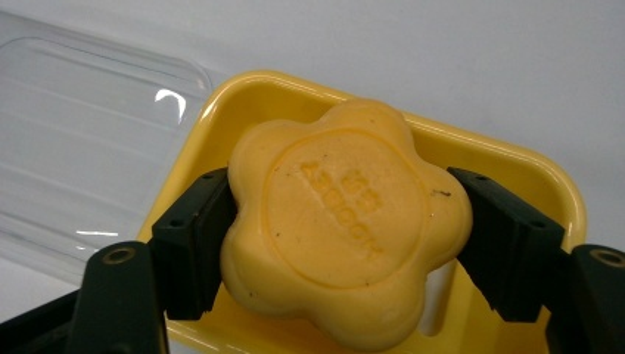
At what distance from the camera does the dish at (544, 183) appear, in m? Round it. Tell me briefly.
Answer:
From where the picture was taken, the dish at (544, 183) is about 0.11m away.
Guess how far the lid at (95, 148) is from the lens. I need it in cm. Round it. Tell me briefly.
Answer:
Along the camera's viewing axis, the lid at (95, 148) is 15cm out.
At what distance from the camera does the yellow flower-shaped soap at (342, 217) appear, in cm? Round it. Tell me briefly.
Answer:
The yellow flower-shaped soap at (342, 217) is at a depth of 7cm.
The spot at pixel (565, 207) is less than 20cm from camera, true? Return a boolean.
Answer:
true
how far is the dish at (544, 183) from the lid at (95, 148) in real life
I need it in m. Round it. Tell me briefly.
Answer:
The lid at (95, 148) and the dish at (544, 183) sit about 0.18m from each other.
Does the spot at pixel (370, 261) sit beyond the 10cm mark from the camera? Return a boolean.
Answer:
false
